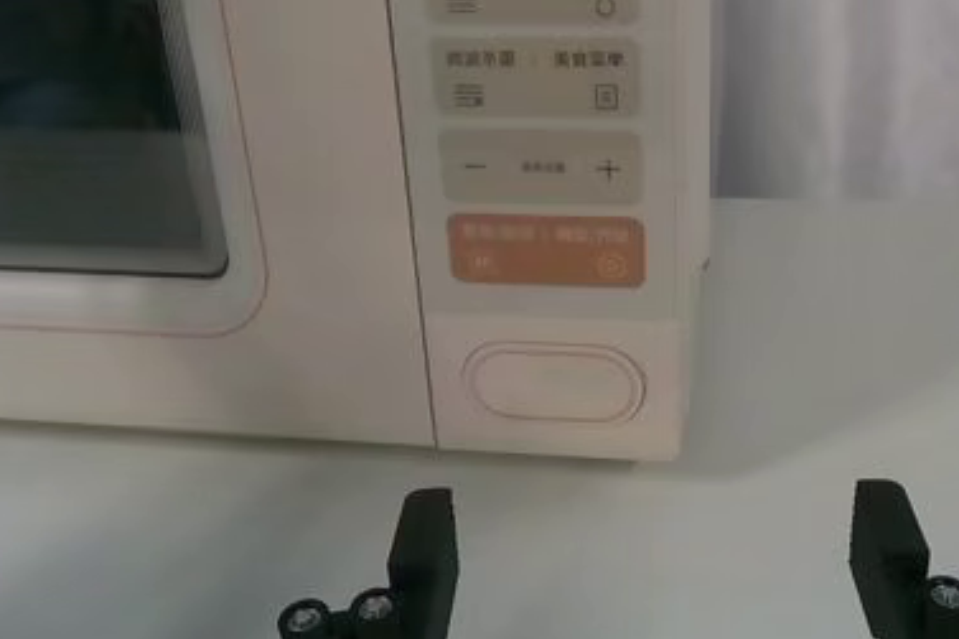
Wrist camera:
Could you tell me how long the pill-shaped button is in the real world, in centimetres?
5.7
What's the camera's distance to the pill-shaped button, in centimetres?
31.5
